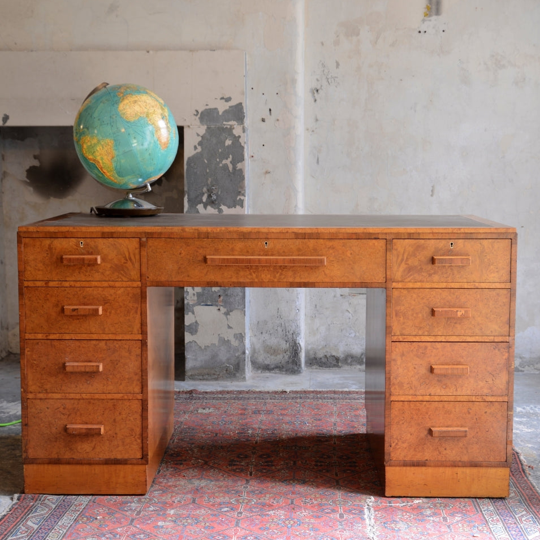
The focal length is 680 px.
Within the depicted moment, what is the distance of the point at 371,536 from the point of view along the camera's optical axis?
2376 millimetres

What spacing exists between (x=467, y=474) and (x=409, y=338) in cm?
58

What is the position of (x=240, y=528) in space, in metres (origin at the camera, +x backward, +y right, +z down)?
(-2.43, -0.11, 0.92)

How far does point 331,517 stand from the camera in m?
2.52

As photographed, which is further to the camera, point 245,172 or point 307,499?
point 245,172

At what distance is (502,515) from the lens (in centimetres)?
253

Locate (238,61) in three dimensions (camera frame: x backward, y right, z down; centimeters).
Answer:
(-417, -19, -127)

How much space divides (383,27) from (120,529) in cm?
339

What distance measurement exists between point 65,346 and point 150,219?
0.64 meters

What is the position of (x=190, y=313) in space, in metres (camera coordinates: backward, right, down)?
(-4.35, -0.51, 0.28)

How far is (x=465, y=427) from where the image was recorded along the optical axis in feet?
8.67

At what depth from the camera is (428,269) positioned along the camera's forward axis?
2.61m

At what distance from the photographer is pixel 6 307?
479cm

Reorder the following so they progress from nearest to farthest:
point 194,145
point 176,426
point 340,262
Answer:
point 340,262 → point 176,426 → point 194,145

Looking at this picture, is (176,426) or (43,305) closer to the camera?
(43,305)

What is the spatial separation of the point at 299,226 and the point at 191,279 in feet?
1.55

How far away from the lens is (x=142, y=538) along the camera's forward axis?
2.35 metres

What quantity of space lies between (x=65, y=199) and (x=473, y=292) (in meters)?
3.05

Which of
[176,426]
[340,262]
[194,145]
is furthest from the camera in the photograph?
[194,145]

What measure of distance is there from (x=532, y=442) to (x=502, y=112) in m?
2.17

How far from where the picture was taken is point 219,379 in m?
4.37

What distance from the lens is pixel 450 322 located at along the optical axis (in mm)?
2633

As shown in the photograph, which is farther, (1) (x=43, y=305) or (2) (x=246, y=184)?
(2) (x=246, y=184)
